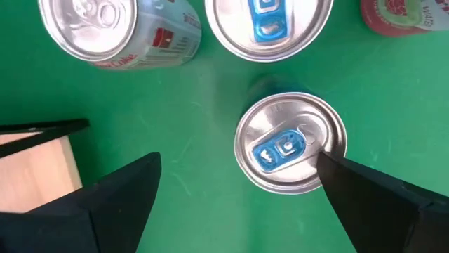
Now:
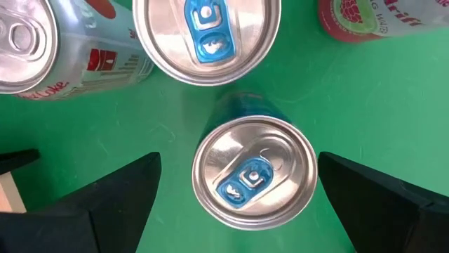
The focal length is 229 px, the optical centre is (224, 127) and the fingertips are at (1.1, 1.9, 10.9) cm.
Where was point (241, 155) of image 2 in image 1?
[281, 126]
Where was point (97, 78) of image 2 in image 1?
[156, 54]
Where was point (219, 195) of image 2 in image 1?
[254, 157]
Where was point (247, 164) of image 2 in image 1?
[284, 134]
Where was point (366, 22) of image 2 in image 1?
[410, 15]
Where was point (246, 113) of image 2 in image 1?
[291, 90]
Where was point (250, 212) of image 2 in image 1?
[276, 178]
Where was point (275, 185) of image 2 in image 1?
[305, 157]
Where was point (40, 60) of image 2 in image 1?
[118, 34]
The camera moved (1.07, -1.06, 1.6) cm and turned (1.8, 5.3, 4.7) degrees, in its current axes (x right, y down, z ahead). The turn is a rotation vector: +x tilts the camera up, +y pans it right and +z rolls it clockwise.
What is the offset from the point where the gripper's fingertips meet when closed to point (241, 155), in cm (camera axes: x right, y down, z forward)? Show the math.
Match in image 1: (281, 126)
Lens distortion: small
Corrected for the turn = (281, 126) rotated by (-1.8, -5.3, -4.7) degrees = (259, 129)
Disparity in y = 129 - 155 = -26 px
Pixels from centre = 129 - 127 = 2 px
Depth = (focal length × move down - pixels from centre × move ahead) / disparity = (229 × (-1.06) - 2 × 1.6) / (-26) = (-242.74 - 3.2) / (-26) = -245.94 / (-26) = 9.5 cm
Right of the camera = (x - centre x) × depth / focal length = (241 - 224) × 9.5 / 229 = 0.7 cm
Down from the camera = (y - centre y) × depth / focal length = (155 - 127) × 9.5 / 229 = 1.2 cm
Offset = (right, down, depth) - fingertips = (0.7, 1.2, 9.5) - (1.1, 1.9, 10.9) = (-0.4, -0.7, -1.4) cm
Between the fingers? maybe
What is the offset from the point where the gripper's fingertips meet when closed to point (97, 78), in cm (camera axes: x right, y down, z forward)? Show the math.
Match in image 1: (156, 54)
Lens distortion: small
Corrected for the turn = (156, 54) rotated by (-1.8, -5.3, -4.7) degrees = (127, 66)
Disparity in x = 127 - 97 = 30 px
Pixels from centre = 127 - 224 = -97 px
Depth = (focal length × move right - pixels from centre × move ahead) / disparity = (229 × 1.07 - (-97) × 1.6) / 30 = (245.03 - (-155.2)) / 30 = 400.23 / 30 = 13.3 cm
Right of the camera = (x - centre x) × depth / focal length = (97 - 224) × 13.3 / 229 = -7.4 cm
Down from the camera = (y - centre y) × depth / focal length = (78 - 127) × 13.3 / 229 = -2.8 cm
Offset = (right, down, depth) - fingertips = (-7.4, -2.8, 13.3) - (1.1, 1.9, 10.9) = (-8.5, -4.7, 2.4) cm
Between the fingers? no
